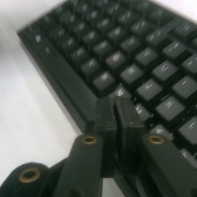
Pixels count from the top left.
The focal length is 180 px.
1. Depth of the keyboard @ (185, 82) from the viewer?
12.0 cm
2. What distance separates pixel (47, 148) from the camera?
14.0 cm
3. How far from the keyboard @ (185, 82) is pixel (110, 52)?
6.4 cm
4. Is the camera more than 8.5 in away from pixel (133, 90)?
No
